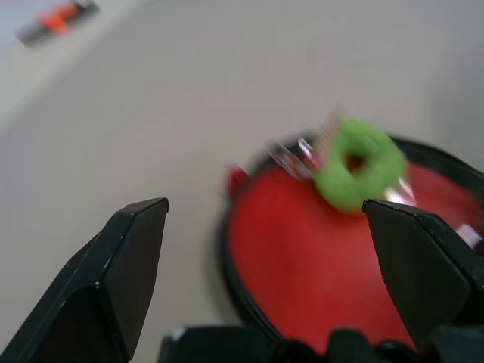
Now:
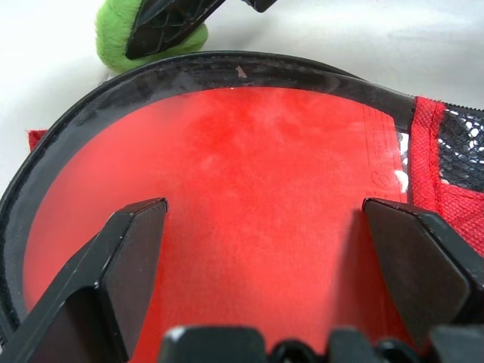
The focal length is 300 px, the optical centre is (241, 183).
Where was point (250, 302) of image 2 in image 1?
out of view
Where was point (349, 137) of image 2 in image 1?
hidden
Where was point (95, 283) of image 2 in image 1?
on the gripper
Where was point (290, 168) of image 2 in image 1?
hidden
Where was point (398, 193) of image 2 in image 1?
hidden
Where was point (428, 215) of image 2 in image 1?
on the gripper
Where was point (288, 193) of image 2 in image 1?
hidden
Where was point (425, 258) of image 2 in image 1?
on the gripper
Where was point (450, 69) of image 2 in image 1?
out of view
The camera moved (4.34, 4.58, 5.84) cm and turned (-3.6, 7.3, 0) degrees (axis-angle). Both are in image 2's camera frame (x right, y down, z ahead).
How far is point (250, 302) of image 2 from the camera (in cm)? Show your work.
Match in image 1: out of view, so can't triangulate
Estimated depth ≈ 9.3 cm
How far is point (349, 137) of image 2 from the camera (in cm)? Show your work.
Match in image 1: hidden, so can't triangulate
Estimated depth ≈ 12.3 cm
